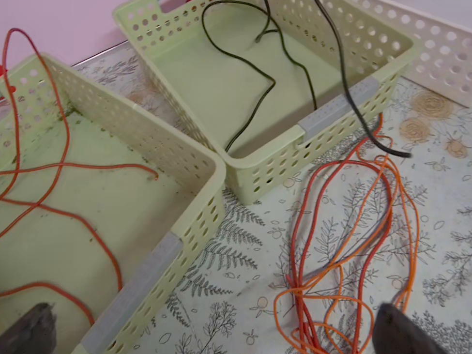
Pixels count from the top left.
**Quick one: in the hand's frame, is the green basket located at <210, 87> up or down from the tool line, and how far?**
down: 4.9 centimeters

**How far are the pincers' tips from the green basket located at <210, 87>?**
34.1 centimeters

